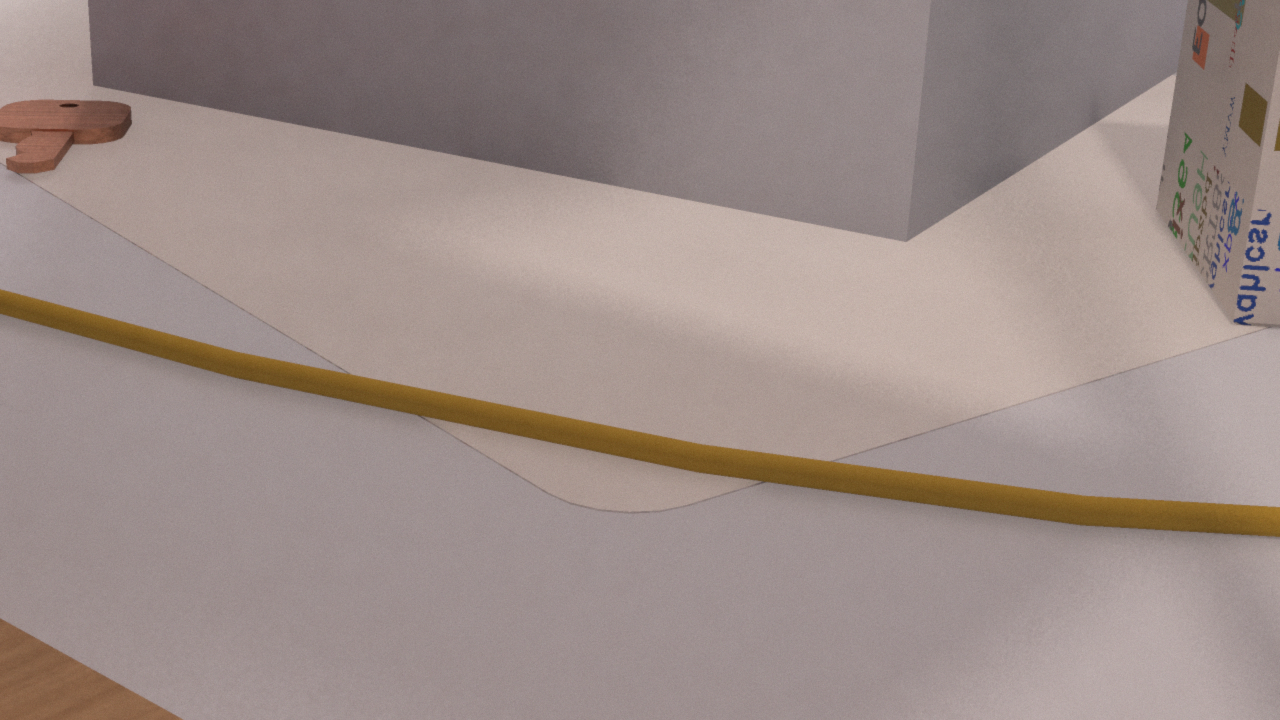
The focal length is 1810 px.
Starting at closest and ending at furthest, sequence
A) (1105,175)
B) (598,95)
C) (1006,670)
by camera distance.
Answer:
1. (1006,670)
2. (598,95)
3. (1105,175)

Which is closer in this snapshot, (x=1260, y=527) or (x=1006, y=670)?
(x=1006, y=670)

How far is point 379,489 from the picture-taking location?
0.718 feet

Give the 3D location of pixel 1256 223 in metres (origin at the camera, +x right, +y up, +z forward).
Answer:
(0.097, 0.022, 0.285)

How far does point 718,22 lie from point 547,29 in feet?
0.12

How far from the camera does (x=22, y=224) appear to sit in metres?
0.31

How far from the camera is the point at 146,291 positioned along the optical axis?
283 mm

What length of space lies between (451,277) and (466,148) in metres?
0.08

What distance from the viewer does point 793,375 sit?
26.1cm

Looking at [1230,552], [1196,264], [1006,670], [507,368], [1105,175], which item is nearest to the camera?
[1006,670]

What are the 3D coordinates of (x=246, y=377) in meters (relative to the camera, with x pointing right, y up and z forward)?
(-0.054, -0.002, 0.248)

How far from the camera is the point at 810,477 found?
223mm

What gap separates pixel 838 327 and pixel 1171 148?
100mm

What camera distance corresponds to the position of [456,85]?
36.6 centimetres

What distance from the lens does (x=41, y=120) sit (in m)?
0.37

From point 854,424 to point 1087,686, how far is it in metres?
0.07

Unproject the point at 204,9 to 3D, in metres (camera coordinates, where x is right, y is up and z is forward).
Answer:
(-0.095, 0.076, 0.393)

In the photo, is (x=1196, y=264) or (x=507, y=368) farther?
(x=1196, y=264)

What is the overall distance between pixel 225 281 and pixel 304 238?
0.087ft

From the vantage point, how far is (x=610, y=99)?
34.9 centimetres

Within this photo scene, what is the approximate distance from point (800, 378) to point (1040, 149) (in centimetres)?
15.4

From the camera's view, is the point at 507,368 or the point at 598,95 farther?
the point at 598,95

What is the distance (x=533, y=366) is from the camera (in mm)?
260
